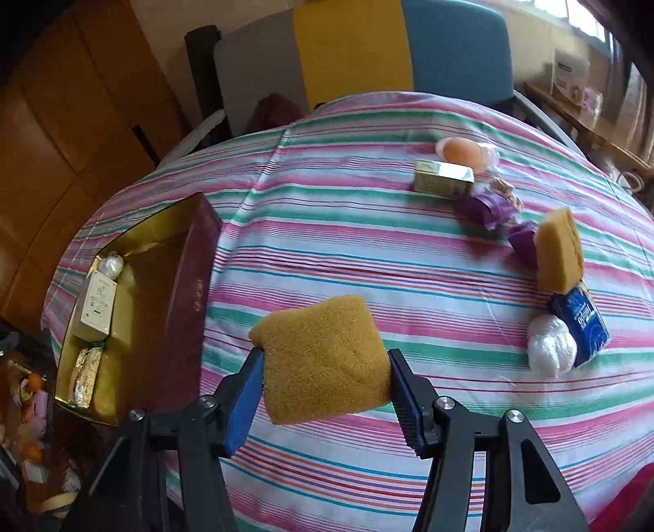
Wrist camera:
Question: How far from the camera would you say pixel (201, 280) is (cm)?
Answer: The camera is 23.6 centimeters from pixel (201, 280).

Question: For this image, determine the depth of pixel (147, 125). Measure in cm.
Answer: 83.9 centimeters from the camera.

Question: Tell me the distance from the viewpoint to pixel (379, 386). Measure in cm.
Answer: About 9.8 centimeters.

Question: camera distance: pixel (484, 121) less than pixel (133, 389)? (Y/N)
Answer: N

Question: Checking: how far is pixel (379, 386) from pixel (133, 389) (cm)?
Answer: It comes to 28.0 centimeters.

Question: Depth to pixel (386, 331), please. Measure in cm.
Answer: Maybe 19.5 centimeters.

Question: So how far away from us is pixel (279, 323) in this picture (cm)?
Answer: About 11.5 centimeters from the camera.

